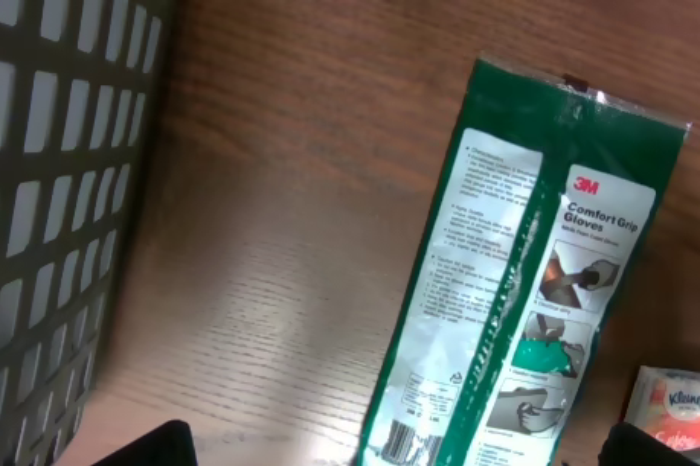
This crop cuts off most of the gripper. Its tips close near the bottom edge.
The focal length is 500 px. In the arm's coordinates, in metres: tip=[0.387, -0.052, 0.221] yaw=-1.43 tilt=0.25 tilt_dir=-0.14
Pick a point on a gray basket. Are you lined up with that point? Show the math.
Gray basket: at (29, 70)
Spot straight below the gripper: (366, 250)
Offset right in the image ≈ -0.105 m
Offset up in the image ≈ 0.080 m
Image right, in the arm's axes = (cos(yaw), sin(yaw)) = (cos(-1.43), sin(-1.43)) = (0.140, -0.990)
Image up, in the arm's axes = (-sin(yaw), cos(yaw)) = (0.990, 0.140)
Move = offset right * image right + offset up * image up = -0.105 * (0.140, -0.990) + 0.080 * (0.990, 0.140) = (0.065, 0.115) m
Target = tip + move = (0.387, -0.052) + (0.065, 0.115) = (0.452, 0.063) m
Length of the move = sqrt(0.065^2 + 0.115^2) = 0.132 m
Lined up (within 0.02 m)? 0.132 >= 0.02, so no
